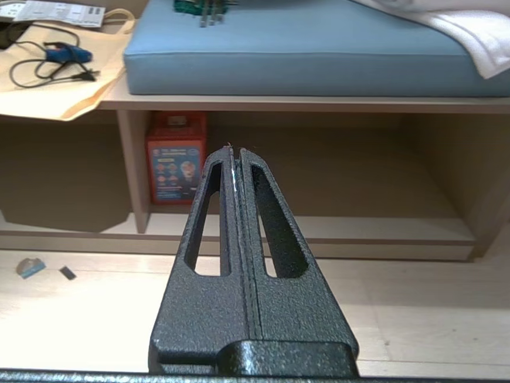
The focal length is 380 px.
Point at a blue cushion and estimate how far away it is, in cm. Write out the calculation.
Pixel: (300, 43)
Opposite edges: (131, 41), (459, 44)
Apparent size = sqrt((459 - 131)**2 + (44 - 41)**2) = 328 px
True size ~ 56.2 cm
Depth = focal length * true size / apparent size = 380 * 56.2 / 328 = 65.1 cm
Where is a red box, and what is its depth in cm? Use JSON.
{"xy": [174, 140], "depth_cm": 85.6}
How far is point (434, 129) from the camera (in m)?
1.069
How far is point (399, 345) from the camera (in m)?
0.750
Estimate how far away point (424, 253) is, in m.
0.874
